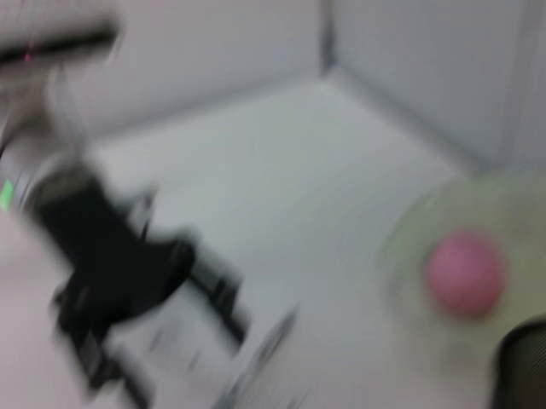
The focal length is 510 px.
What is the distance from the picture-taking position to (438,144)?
2.135 ft

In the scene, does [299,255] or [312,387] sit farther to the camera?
[299,255]

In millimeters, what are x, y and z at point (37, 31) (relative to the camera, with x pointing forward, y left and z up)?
(266, 122, 89)

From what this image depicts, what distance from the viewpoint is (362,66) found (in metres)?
0.791

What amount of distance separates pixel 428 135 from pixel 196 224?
1.052 feet

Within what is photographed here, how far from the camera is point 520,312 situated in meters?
0.426

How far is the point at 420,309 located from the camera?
1.468ft

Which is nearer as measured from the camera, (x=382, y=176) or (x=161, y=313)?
(x=161, y=313)

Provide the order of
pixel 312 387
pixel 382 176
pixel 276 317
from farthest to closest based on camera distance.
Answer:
pixel 382 176 → pixel 276 317 → pixel 312 387

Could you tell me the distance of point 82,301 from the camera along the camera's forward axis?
0.303 metres

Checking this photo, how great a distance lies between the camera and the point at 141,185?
658 millimetres

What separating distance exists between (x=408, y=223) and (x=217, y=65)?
466 millimetres

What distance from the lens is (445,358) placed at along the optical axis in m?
0.407

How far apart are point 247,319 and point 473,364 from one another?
0.189 metres

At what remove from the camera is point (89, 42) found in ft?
0.920

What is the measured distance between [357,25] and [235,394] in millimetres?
569

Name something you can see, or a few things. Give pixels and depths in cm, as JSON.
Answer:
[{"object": "ruler", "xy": [180, 349], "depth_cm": 44.5}]

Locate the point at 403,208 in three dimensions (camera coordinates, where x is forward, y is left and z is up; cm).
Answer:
(55.8, -13.5, -0.3)
